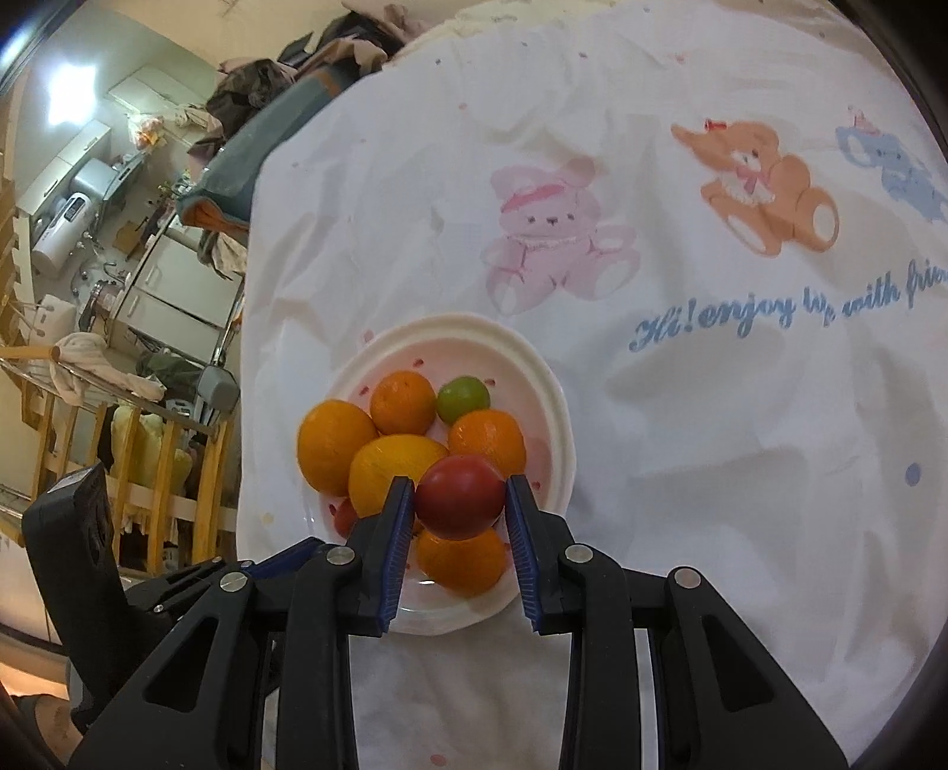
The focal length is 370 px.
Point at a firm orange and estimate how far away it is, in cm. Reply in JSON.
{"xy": [492, 434], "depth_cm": 17.6}
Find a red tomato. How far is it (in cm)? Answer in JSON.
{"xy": [459, 498], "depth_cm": 11.7}
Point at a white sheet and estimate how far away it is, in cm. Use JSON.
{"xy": [771, 450], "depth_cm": 11.2}
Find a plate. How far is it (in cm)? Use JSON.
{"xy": [442, 349], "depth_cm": 23.6}
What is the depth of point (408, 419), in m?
0.219
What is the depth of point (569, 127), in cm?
24.6
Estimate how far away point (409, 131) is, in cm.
37.2
